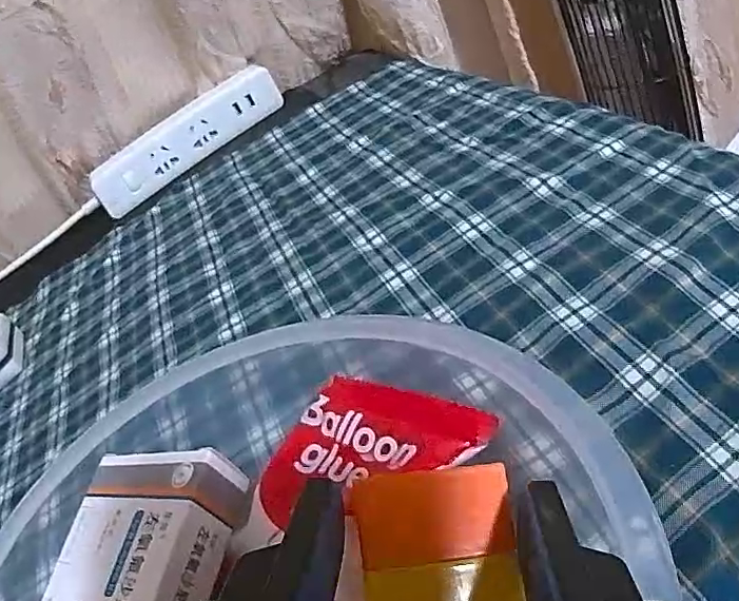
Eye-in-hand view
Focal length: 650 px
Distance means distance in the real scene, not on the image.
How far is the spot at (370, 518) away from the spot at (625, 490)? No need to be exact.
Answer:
~5 cm
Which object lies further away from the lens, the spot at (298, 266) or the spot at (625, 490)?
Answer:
the spot at (298, 266)
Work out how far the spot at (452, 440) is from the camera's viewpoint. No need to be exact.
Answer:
~17 cm
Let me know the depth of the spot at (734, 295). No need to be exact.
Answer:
~19 cm
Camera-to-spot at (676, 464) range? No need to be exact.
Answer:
~15 cm
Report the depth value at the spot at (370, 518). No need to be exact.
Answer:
~13 cm
